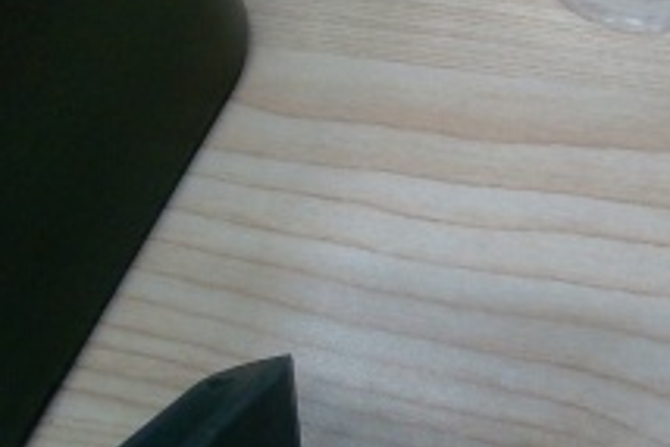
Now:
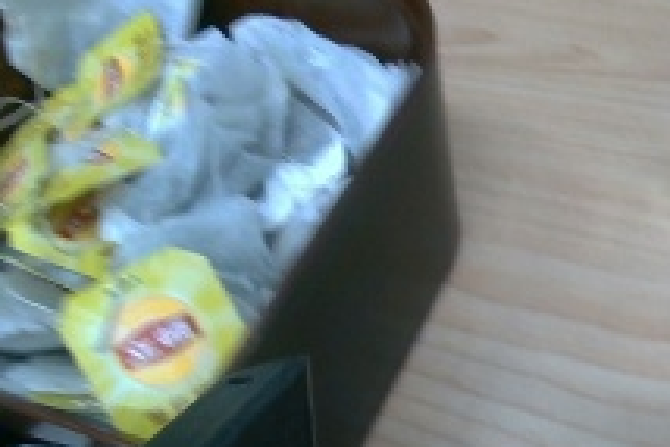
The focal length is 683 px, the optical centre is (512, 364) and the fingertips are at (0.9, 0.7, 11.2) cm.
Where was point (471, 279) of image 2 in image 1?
[264, 94]
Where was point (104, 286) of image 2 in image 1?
out of view
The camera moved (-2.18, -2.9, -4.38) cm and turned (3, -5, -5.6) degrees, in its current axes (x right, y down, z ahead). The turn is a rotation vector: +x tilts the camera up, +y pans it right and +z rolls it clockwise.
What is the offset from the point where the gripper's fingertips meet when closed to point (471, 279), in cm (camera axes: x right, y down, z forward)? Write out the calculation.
In image 1: (264, 94)
Lens distortion: small
Without the rotation = (264, 94) rotated by (-3, 5, 5.6) degrees = (358, 122)
Shift in y = 122 − 279 = -157 px
Pixels from centre = 122 − 364 = -242 px
Depth = (focal length × move down − pixels from centre × move ahead) ÷ shift = (683 × (-2.9) − (-242) × (-4.38)) ÷ (-157) = (-1980.7 − 1059.96) ÷ (-157) = -3040.66 ÷ (-157) = 19.4 cm
Right of the camera = (x − centre x) × depth ÷ focal length = (471 − 512) × 19.4 ÷ 683 = -1.2 cm
Down from the camera = (y − centre y) × depth ÷ focal length = (279 − 364) × 19.4 ÷ 683 = -2.4 cm
Offset = (right, down, depth) − fingertips = (-1.2, -2.4, 19.4) − (0.9, 0.7, 11.2) = (-2.1, -3.1, 8.2) cm
If I closed now, would that point be between the fingertips? no
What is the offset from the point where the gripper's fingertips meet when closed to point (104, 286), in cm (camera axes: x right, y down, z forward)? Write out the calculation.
In image 1: out of view, so can't triangulate
Estimated depth ≈ 12.0 cm
Right of the camera = (x − centre x) × depth ÷ focal length = (104 − 512) × 12.0 ÷ 683 = -7.2 cm
Down from the camera = (y − centre y) × depth ÷ focal length = (286 − 364) × 12.0 ÷ 683 = -1.4 cm
Offset = (right, down, depth) − fingertips = (-7.2, -1.4, 12.0) − (0.9, 0.7, 11.2) = (-8.1, -2.1, 0.8) cm
If I closed now, would that point be between the fingertips? no
